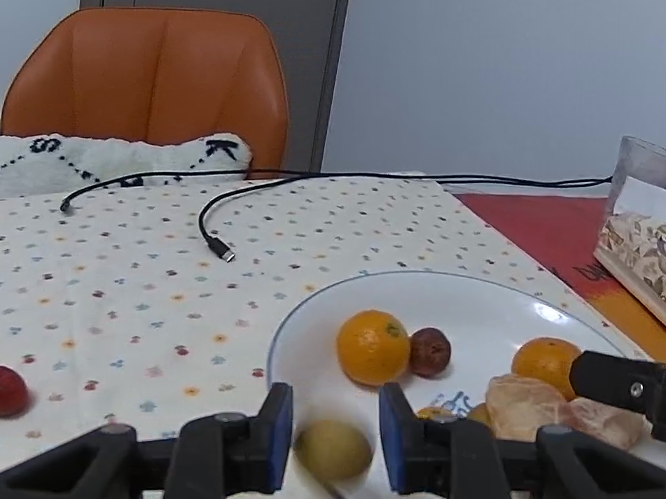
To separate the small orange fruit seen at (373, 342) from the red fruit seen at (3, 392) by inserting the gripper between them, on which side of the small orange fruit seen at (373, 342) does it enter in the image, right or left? left
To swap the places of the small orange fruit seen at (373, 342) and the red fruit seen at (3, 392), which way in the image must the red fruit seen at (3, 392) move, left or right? right
